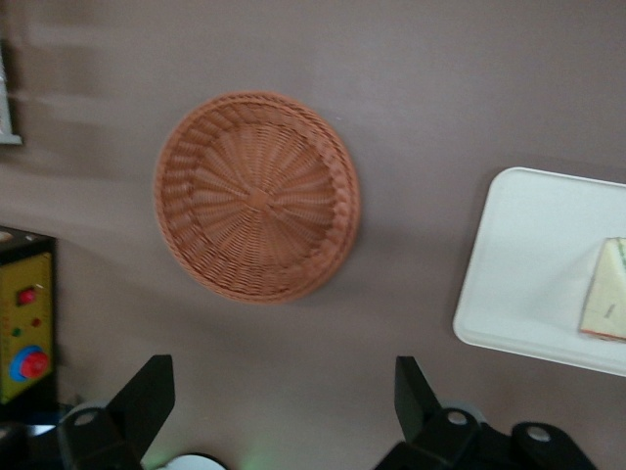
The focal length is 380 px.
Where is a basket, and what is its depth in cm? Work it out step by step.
Position in the image: (257, 201)
Opposite edges: (257, 92), (257, 303)
Apparent size = 303 - 92 = 211 px
Actual size ≈ 28.8 cm
Depth = focal length · actual size / apparent size = 380 · 28.8 / 211 = 51.9 cm
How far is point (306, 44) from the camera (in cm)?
51.6
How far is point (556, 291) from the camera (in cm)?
53.9
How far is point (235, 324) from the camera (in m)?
0.629
